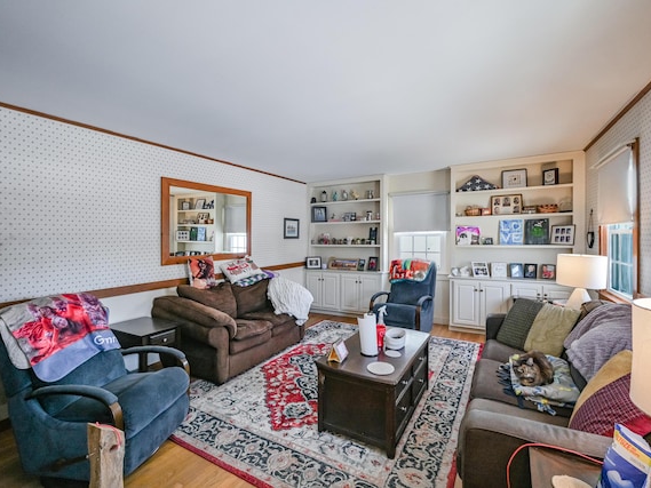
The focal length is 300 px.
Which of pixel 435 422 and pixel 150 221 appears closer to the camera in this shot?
pixel 435 422

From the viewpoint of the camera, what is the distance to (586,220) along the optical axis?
368 cm

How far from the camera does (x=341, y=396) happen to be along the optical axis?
202 cm

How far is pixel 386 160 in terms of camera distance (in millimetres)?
4075

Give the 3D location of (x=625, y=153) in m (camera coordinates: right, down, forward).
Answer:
(2.48, -0.75, 2.53)

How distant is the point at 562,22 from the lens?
1.45 m

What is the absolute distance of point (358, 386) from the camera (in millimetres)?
1950

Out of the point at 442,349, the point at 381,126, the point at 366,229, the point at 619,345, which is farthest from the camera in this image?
the point at 366,229

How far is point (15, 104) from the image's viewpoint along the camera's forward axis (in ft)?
7.47

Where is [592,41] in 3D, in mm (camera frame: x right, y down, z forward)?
(1401, -1065, 1602)

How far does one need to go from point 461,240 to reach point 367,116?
263cm

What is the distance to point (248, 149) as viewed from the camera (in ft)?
11.4

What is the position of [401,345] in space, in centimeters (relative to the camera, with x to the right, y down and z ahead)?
(58, 78, 232)

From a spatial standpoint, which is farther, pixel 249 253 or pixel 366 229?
pixel 366 229

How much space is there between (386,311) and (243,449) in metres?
2.36

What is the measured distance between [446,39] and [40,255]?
3.24 meters

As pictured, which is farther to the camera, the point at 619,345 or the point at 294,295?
the point at 294,295

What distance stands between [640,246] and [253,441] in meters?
3.13

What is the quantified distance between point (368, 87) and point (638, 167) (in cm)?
216

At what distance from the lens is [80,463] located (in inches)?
61.3

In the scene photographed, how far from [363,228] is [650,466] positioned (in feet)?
15.5

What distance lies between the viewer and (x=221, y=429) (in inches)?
83.6

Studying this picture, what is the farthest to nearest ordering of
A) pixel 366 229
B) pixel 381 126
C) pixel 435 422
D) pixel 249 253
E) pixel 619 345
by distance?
1. pixel 366 229
2. pixel 249 253
3. pixel 381 126
4. pixel 435 422
5. pixel 619 345
